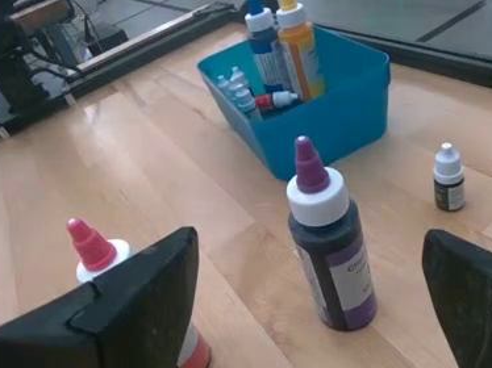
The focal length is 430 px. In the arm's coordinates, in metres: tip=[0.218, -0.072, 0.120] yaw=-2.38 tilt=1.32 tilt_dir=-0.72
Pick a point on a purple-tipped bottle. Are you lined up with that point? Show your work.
Purple-tipped bottle: at (328, 243)
Where the gripper would land if lowered vertically: below the image
Gap right in the image ≈ -0.005 m
Gap up in the image ≈ 0.066 m
Image right, in the arm's axes = (cos(yaw), sin(yaw)) = (cos(-2.38), sin(-2.38)) = (-0.724, -0.690)
Image up, in the arm's axes = (-sin(yaw), cos(yaw)) = (0.690, -0.724)
Move = gap right · image right + gap up · image up = -0.005 · (-0.724, -0.690) + 0.066 · (0.690, -0.724) = (0.049, -0.044) m
New position = tip + move = (0.218, -0.072) + (0.049, -0.044) = (0.267, -0.116) m
Distance to move = √(0.049² + (-0.044)²) = 0.066 m
Lined up (within 0.02 m)? 0.066 ≥ 0.02, so no
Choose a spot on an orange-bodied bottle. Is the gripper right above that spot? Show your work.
Orange-bodied bottle: at (295, 28)
Where the gripper would land if lowered vertically: below the image
Gap right in the image ≈ -0.007 m
Gap up in the image ≈ 0.339 m
Image right, in the arm's axes = (cos(yaw), sin(yaw)) = (cos(-2.38), sin(-2.38)) = (-0.724, -0.690)
Image up, in the arm's axes = (-sin(yaw), cos(yaw)) = (0.690, -0.724)
Move = gap right · image right + gap up · image up = -0.007 · (-0.724, -0.690) + 0.339 · (0.690, -0.724) = (0.239, -0.241) m
New position = tip + move = (0.218, -0.072) + (0.239, -0.241) = (0.457, -0.313) m
Distance to move = √(0.239² + (-0.241)²) = 0.339 m
Lined up (within 0.02 m)? 0.339 ≥ 0.02, so no
